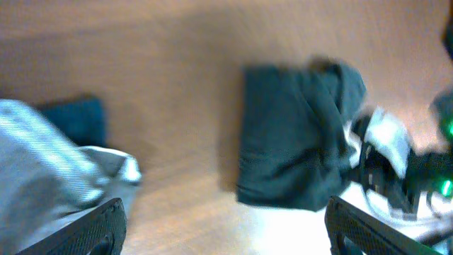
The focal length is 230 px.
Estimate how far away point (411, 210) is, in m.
0.293
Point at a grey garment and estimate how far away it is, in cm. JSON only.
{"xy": [61, 178], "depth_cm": 27.9}
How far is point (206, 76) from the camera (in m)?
0.396
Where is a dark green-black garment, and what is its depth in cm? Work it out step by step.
Pixel: (302, 102)
Edges: (296, 208), (306, 69)
Size in the image = √((306 − 296)² + (208 − 69)²) = 139 px
Actual size ≈ 25.5 cm
Distance from the camera = focal length × actual size / size in the image = 230 × 25.5 / 139 = 42.2 cm
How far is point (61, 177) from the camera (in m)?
0.279
